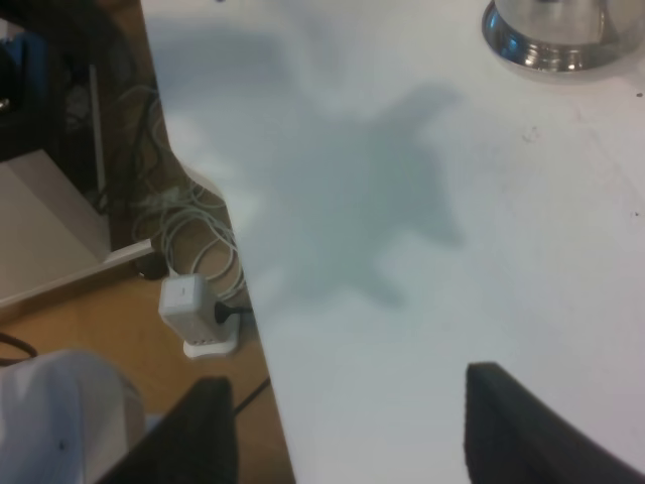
Q1. Could you check if the spot at x=431, y=429 is closer to the camera than 600 millimetres?
A1. yep

Q2. Of the spot at x=563, y=51 and the floor at x=60, y=322, which lies nearer to the camera? Answer in a sentence. Don't guess: give N/A if it isn't shown.
A2. Between the spot at x=563, y=51 and the floor at x=60, y=322, the one closer to the camera is the spot at x=563, y=51.

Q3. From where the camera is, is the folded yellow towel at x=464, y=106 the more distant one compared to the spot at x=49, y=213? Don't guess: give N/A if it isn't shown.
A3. N/A

